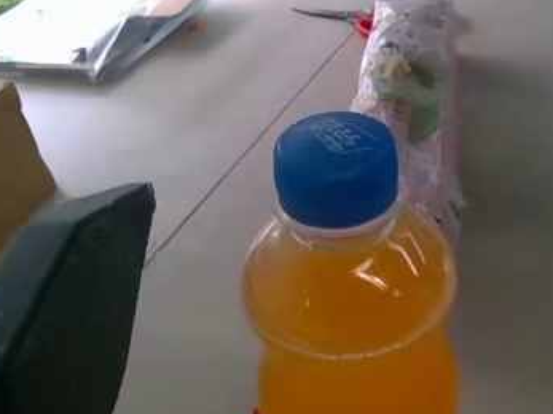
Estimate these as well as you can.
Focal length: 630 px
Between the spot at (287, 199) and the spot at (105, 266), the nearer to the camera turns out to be the spot at (105, 266).
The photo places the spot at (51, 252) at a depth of 7 cm.
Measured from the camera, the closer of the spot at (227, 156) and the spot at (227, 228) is the spot at (227, 228).
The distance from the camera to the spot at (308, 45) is 56 cm.
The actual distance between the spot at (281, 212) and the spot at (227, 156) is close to 28 cm.
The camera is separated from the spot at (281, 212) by 16 cm.
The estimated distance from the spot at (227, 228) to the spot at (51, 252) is 31 cm.
